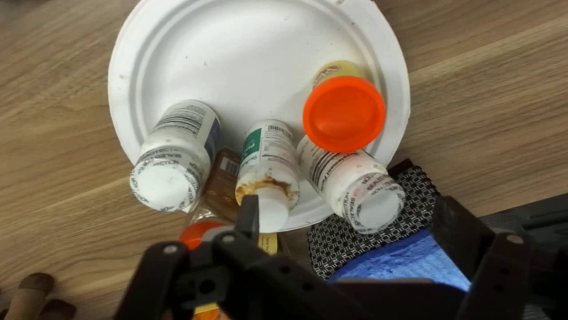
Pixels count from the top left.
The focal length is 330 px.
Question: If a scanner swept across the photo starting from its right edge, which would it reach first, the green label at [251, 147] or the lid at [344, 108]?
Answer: the lid

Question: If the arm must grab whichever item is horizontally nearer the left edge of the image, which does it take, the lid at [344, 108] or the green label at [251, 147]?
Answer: the green label

